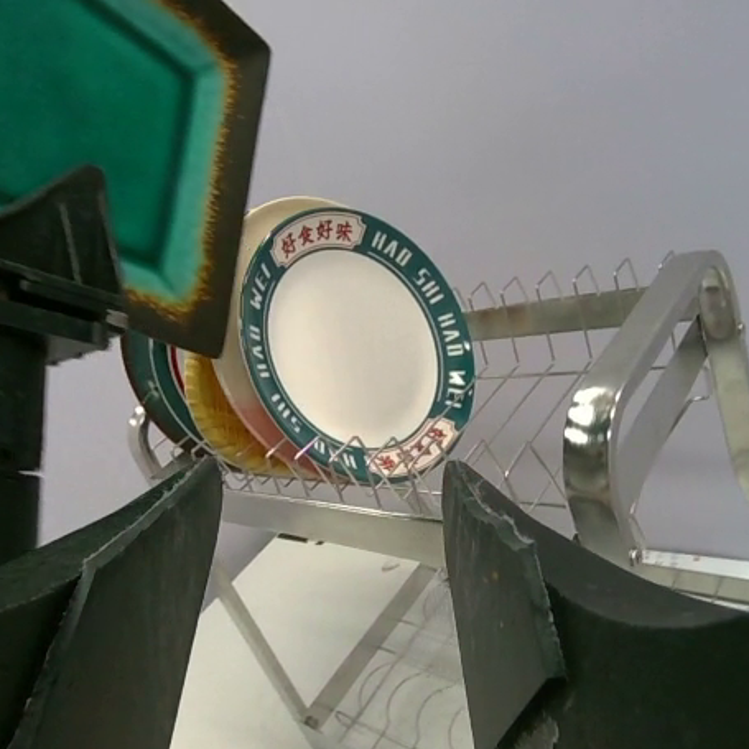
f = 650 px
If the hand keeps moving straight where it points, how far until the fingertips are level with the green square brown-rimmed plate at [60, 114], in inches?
8.8 in
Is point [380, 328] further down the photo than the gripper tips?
no
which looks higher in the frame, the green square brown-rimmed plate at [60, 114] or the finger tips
the green square brown-rimmed plate at [60, 114]
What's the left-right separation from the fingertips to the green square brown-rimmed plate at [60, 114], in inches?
left by 5.5 in
